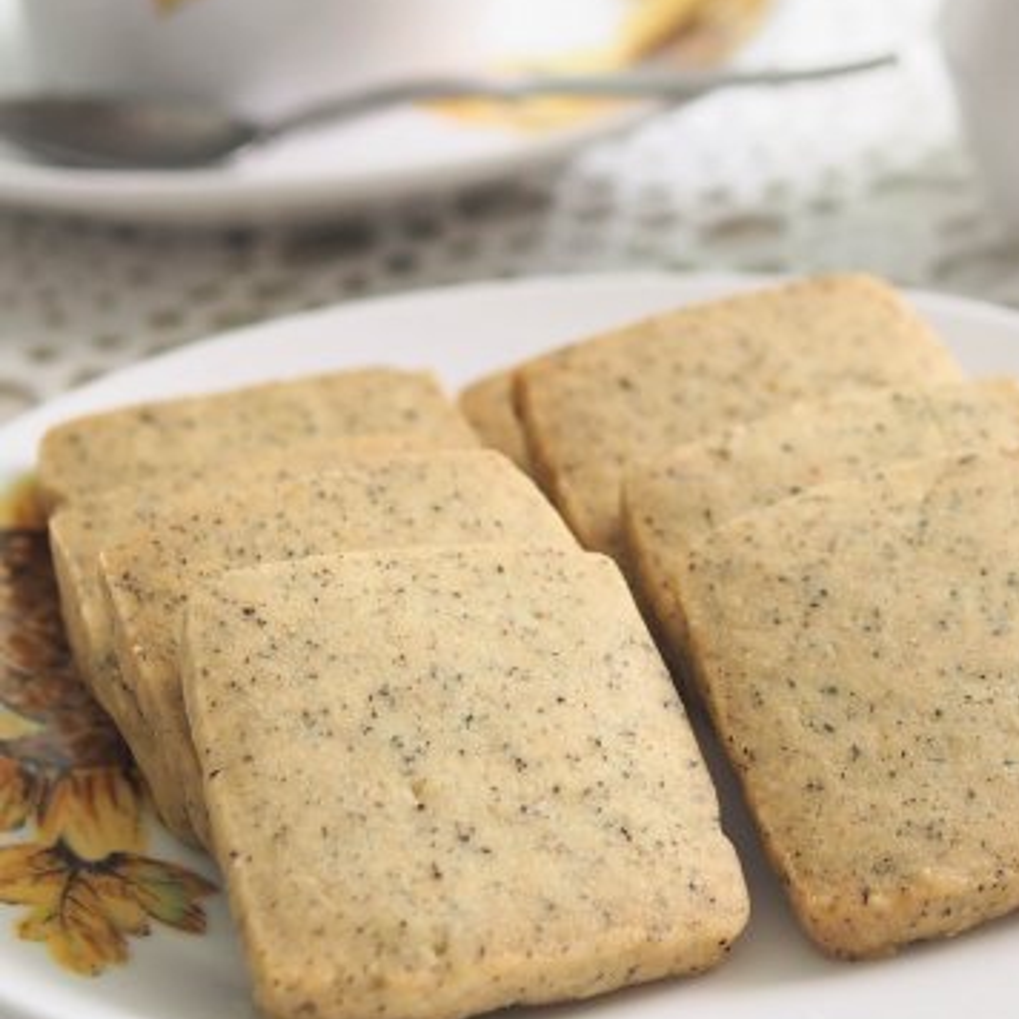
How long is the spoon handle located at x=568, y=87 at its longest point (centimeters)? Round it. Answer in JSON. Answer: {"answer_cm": 9}
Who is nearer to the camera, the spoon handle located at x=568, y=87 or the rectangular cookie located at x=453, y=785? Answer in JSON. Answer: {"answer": "rectangular cookie"}
